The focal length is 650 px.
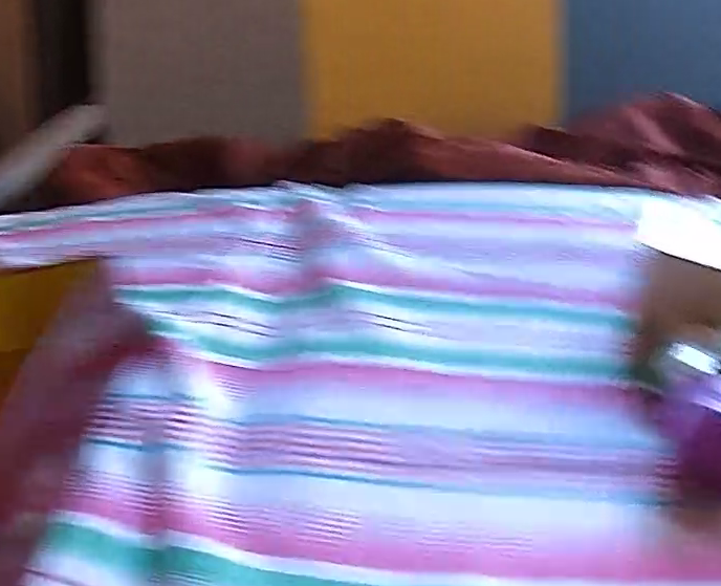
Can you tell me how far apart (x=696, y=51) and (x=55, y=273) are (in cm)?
94.4

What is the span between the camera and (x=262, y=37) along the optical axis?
96.2 centimetres

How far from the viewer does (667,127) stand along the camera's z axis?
23.77 inches

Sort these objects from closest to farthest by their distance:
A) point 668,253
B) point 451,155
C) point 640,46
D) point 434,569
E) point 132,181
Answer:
point 434,569 < point 668,253 < point 451,155 < point 132,181 < point 640,46

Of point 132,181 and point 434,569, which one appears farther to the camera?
point 132,181

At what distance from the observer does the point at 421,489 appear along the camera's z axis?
0.754ft

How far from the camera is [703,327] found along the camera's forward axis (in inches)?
11.27

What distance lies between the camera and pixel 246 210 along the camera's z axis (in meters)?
0.477

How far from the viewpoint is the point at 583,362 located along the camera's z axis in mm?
295

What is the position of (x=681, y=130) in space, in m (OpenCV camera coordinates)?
(0.328, -0.185, 0.603)

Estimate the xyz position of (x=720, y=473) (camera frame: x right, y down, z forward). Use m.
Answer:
(0.138, 0.063, 0.212)

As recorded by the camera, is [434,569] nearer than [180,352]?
Yes

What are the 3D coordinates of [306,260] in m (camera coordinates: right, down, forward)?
(-0.033, -0.020, 0.394)

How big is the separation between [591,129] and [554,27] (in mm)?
361

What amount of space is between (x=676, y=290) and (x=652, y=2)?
77.1 centimetres

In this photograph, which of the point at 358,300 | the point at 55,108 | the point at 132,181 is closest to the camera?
the point at 358,300

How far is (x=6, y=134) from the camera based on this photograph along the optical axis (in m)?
1.375

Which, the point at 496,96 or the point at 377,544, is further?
the point at 496,96

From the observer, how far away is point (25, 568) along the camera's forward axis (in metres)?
0.200

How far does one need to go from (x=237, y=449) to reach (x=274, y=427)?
1.9cm

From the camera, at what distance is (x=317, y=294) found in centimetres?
35.7

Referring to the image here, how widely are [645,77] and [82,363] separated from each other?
916mm

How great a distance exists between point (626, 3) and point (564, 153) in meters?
0.443
